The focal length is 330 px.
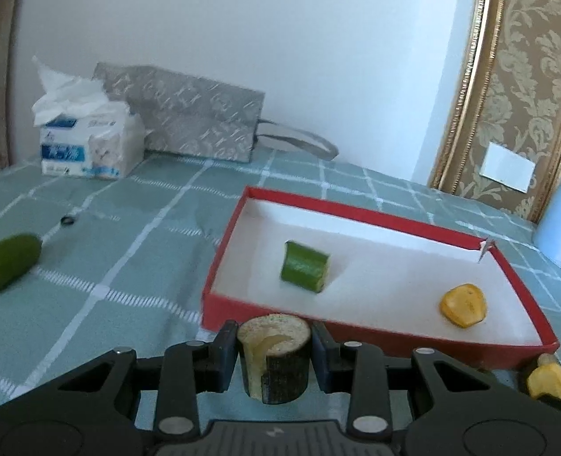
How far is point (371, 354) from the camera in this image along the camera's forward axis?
92mm

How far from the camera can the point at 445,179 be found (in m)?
0.73

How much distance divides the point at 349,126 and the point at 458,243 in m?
0.49

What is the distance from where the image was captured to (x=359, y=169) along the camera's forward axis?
2.125 ft

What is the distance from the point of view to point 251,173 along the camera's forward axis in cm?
50.0

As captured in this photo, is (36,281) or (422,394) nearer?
(422,394)

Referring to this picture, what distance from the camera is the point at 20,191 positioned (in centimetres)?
32.1

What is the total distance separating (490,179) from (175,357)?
88.1 cm

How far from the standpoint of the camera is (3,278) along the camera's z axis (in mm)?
186

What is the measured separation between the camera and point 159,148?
0.49m

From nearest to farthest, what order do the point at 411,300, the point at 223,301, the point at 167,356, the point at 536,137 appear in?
the point at 167,356
the point at 223,301
the point at 411,300
the point at 536,137

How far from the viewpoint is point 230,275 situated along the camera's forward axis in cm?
27.1

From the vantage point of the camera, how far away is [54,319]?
187 mm

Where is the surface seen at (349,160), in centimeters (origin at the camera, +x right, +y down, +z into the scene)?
(17.7, -17.4, 82.7)

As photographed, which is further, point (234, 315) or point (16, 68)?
point (16, 68)

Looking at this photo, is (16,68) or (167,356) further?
(16,68)

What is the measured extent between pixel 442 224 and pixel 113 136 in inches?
19.52

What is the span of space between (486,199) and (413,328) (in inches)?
26.88

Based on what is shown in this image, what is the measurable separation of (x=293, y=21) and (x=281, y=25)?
3.2 cm

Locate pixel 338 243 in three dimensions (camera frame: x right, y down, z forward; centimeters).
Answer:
(6.2, 1.6, 35.6)

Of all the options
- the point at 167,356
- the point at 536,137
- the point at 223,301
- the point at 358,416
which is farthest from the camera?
the point at 536,137

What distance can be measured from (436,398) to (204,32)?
848 millimetres

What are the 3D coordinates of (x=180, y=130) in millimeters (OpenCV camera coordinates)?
(-157, -156, 494)
